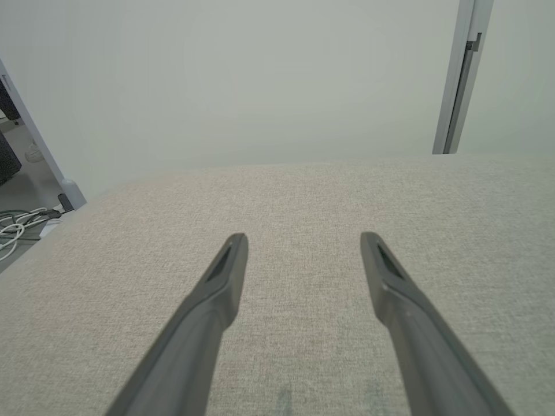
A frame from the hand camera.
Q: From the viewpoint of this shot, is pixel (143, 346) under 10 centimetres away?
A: no
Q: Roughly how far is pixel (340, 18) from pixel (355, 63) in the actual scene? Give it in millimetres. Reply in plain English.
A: Pixel (340, 18) and pixel (355, 63) sit about 86 millimetres from each other.
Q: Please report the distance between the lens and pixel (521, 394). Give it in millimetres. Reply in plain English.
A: The depth of pixel (521, 394) is 132 millimetres.
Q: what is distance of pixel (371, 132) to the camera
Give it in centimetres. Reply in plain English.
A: The range from the camera to pixel (371, 132) is 61.7 centimetres.
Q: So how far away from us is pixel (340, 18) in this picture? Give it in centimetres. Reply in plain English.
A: In this image, the depth of pixel (340, 18) is roughly 49.0 centimetres.
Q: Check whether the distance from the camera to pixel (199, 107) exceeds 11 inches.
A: yes
